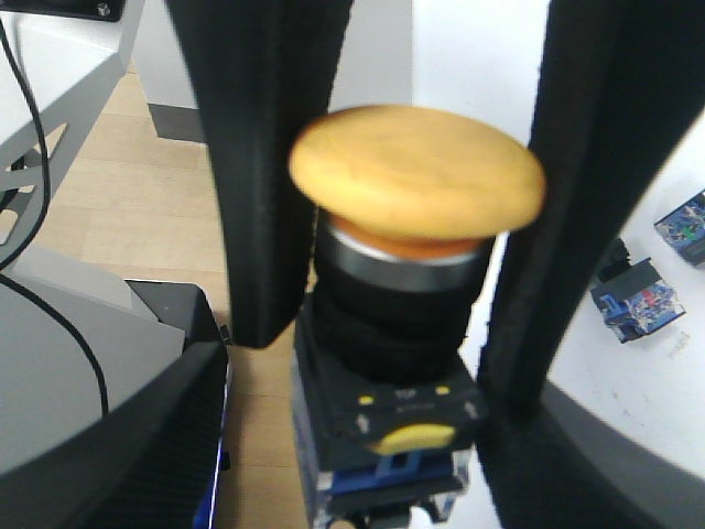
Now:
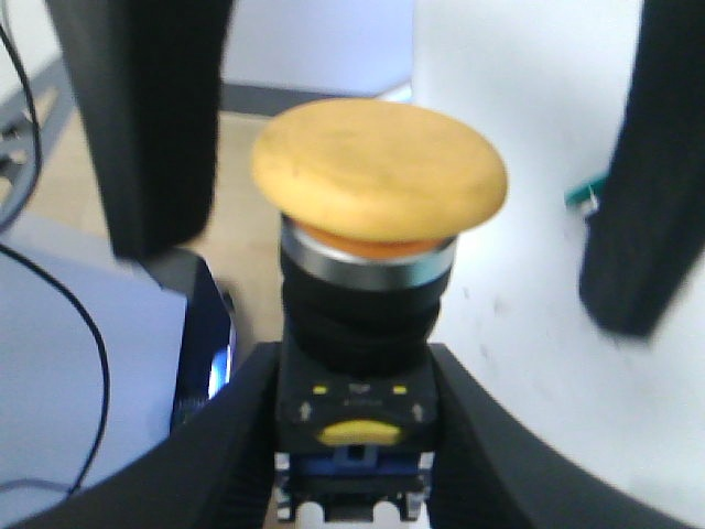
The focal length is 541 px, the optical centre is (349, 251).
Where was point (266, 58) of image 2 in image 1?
hidden
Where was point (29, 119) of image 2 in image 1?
[41, 154]
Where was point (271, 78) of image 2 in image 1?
hidden
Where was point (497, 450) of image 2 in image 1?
on the gripper
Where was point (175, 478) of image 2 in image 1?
on the gripper
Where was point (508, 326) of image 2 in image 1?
hidden
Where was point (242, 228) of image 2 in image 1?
hidden
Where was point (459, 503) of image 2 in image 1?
on the gripper
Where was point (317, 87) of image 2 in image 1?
hidden
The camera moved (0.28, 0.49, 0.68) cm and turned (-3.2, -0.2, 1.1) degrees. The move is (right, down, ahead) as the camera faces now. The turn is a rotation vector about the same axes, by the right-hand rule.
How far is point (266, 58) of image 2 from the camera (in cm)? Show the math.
Match in image 1: hidden, so can't triangulate
Depth by eye ≈ 100.8 cm
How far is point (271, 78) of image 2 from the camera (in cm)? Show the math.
Match in image 1: hidden, so can't triangulate
Depth by eye ≈ 105.7 cm
